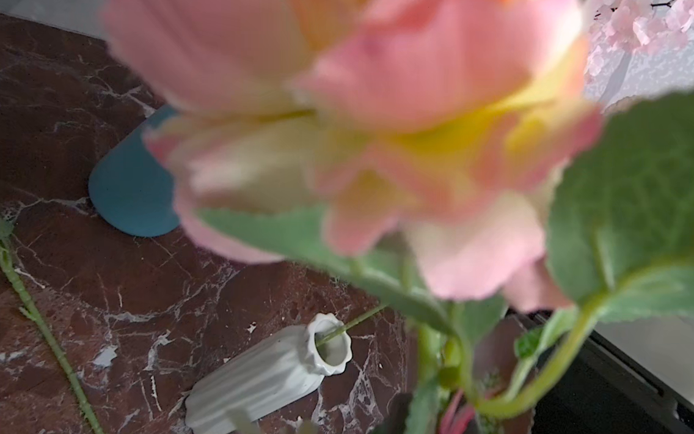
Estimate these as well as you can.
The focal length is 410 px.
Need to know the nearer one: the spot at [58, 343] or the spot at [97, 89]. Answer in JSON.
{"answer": "spot at [58, 343]"}
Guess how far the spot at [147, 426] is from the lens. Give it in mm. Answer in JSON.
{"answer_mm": 448}
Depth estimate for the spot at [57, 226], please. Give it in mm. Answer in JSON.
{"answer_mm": 471}
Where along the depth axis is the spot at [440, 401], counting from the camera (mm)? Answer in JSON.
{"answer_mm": 85}
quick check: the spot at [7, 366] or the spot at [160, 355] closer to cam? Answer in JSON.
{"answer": "spot at [7, 366]"}
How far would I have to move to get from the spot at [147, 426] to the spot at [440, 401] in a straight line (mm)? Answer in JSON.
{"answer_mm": 437}
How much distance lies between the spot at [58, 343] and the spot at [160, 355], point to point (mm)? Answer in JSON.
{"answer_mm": 86}
